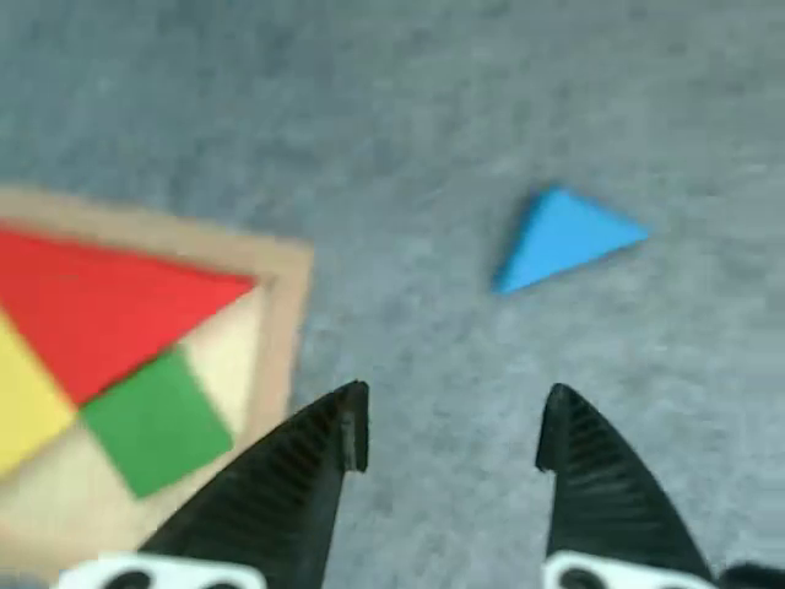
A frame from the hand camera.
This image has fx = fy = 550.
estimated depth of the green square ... 6.8 inches
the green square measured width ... 1.5 inches
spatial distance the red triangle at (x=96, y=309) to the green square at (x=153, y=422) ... 1.5 inches
